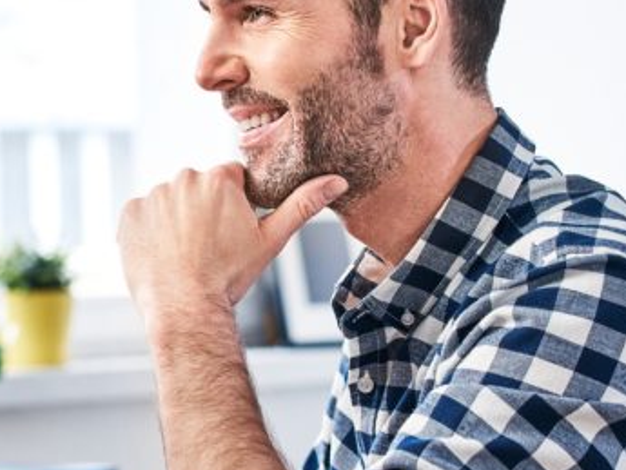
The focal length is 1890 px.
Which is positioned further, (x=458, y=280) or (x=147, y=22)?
(x=147, y=22)

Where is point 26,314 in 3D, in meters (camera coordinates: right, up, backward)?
(-0.57, -0.16, -3.72)

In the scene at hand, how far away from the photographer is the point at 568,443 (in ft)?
3.92

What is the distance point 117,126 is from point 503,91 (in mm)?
970

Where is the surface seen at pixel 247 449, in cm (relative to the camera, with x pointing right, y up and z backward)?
(-5, -15, -131)

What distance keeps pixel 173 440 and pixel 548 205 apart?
33 centimetres

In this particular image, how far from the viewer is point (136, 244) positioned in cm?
152

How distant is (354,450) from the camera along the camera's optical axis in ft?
5.15

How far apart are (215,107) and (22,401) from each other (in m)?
0.92

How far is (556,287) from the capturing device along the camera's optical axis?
127 cm

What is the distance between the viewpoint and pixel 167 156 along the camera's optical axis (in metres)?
4.25

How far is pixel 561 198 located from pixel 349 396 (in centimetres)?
25

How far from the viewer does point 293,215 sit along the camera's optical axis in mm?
1520

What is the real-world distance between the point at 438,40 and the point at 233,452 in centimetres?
40

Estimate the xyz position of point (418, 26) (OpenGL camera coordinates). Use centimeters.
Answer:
(8, 17, -152)

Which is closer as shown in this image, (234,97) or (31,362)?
(234,97)

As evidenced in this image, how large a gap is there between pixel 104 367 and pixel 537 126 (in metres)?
0.98

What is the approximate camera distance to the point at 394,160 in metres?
1.51

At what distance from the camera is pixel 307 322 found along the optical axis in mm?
4238

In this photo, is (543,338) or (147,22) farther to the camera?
(147,22)

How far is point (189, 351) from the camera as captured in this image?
140 cm

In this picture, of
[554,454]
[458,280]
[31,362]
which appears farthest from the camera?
[31,362]

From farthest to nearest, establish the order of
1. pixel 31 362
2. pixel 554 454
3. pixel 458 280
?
pixel 31 362 → pixel 458 280 → pixel 554 454
